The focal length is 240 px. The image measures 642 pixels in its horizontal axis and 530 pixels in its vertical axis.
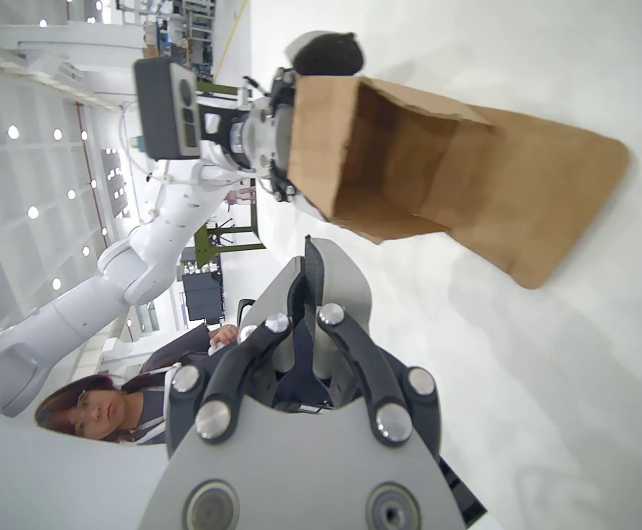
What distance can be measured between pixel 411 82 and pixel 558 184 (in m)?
0.130

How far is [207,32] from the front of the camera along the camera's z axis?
12.567 feet

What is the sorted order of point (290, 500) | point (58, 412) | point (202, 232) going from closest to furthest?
1. point (290, 500)
2. point (58, 412)
3. point (202, 232)

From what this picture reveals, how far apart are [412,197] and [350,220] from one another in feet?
0.218

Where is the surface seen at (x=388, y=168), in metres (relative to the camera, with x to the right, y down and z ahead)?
(0.068, -0.076, 0.209)

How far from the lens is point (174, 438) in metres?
0.059

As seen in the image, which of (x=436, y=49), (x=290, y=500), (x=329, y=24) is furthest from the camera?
(x=329, y=24)

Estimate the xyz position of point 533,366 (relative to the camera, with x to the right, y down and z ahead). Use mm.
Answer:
(129, 65, 127)

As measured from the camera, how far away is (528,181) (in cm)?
11.8

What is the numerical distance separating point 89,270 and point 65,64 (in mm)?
4055

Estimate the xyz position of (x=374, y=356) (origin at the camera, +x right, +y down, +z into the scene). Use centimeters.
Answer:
(1.9, 3.0, 7.1)

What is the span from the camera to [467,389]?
169 mm

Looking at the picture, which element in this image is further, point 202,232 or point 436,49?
point 202,232

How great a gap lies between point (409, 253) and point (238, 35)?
143.27 inches

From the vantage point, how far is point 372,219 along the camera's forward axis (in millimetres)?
169

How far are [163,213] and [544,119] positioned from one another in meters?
0.417

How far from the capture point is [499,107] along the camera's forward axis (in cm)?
12.7

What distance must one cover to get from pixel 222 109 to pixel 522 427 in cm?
35.8

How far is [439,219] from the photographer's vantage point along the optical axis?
0.173 m

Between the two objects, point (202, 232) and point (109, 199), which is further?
point (109, 199)

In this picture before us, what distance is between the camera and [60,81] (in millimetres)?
3832

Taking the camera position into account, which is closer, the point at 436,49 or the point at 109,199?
the point at 436,49

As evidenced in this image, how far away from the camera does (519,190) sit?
122 mm
